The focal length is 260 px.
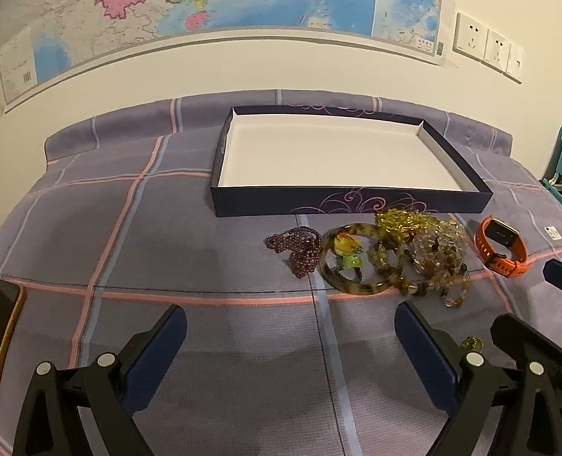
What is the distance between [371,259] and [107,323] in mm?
200

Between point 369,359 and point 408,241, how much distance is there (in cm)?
10.7

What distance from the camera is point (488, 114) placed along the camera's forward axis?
0.403 metres

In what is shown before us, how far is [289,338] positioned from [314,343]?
0.015m

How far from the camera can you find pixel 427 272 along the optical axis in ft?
0.567

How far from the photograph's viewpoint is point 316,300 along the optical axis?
0.532 feet

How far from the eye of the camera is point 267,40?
32.3 cm

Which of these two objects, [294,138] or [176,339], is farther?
[294,138]

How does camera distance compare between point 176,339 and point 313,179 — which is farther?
point 313,179

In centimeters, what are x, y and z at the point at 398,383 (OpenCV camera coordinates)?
(6.8, 9.1, 11.8)

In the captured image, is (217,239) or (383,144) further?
(383,144)

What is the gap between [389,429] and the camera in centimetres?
9.8

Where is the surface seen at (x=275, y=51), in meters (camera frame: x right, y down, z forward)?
(-0.011, -0.280, 0.337)

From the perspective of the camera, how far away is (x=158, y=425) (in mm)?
96

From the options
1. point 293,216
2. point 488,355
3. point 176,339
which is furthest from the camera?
point 293,216

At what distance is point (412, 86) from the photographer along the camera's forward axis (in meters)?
0.380

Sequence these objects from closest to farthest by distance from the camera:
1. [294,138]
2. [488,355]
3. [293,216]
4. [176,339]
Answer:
[176,339] → [488,355] → [293,216] → [294,138]

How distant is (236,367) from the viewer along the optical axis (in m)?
0.128

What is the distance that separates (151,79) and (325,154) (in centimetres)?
32.0

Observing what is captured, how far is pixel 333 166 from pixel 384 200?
0.089m

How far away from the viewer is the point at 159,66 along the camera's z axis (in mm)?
326

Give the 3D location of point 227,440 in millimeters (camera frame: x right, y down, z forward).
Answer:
(-29, 109, 96)

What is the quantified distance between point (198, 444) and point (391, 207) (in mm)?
230
